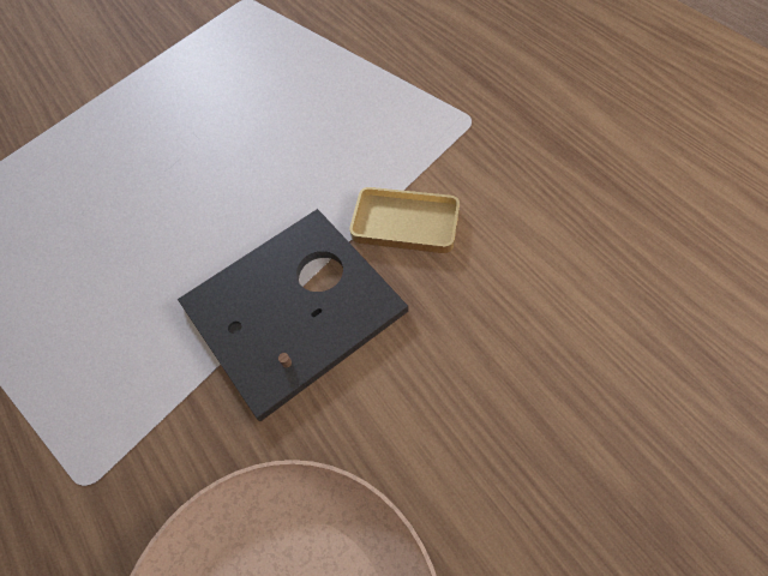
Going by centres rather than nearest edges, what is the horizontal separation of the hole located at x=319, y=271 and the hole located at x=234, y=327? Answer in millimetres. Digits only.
76
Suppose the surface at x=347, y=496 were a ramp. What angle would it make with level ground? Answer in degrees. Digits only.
29
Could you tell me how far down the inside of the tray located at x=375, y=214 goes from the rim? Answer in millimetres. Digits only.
8
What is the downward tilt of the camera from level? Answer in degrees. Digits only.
61
